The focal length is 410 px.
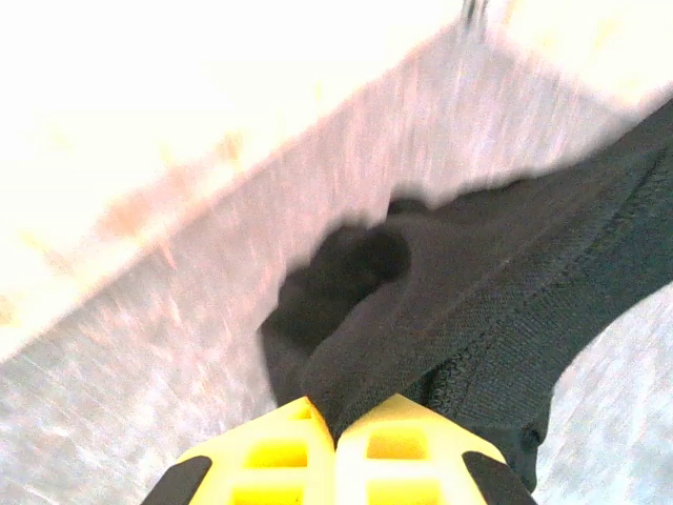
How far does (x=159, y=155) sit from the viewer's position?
410 mm

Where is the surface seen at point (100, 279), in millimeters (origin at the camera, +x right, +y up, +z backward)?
(-244, -27, -434)

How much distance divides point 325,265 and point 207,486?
37.1cm

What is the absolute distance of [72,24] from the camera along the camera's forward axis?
287 mm

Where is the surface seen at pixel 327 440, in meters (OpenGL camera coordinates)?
(-0.001, -0.031, -0.068)

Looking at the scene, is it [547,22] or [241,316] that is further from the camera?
[547,22]

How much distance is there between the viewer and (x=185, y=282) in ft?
1.418

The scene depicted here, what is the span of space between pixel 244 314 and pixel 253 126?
0.723 feet

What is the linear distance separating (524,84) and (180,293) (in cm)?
53.3

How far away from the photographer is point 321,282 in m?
0.415

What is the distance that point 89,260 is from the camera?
0.426 metres

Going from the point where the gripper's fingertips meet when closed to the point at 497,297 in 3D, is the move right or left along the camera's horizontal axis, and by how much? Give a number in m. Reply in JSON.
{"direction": "right", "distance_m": 0.029}

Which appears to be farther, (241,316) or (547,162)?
(547,162)

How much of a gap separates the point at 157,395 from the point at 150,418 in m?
0.020

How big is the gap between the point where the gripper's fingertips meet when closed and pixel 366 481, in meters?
0.037

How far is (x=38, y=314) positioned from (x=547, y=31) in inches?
30.81

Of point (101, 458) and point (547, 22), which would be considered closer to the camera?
point (101, 458)

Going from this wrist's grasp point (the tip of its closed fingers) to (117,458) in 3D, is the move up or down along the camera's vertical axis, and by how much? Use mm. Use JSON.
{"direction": "down", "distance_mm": 141}

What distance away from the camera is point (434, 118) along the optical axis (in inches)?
21.54

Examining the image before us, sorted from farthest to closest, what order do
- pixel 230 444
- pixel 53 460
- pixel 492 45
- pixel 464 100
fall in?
1. pixel 492 45
2. pixel 464 100
3. pixel 53 460
4. pixel 230 444

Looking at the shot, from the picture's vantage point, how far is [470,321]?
0.075 metres

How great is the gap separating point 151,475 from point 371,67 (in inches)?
21.68

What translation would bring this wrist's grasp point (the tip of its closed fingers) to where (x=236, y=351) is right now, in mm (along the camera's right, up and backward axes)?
(-93, -60, -303)

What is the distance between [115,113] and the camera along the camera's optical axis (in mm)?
349

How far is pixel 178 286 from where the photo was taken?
43.0 centimetres

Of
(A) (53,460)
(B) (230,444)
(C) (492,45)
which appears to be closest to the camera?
(B) (230,444)

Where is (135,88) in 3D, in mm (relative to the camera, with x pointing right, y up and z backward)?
(-167, 140, -350)
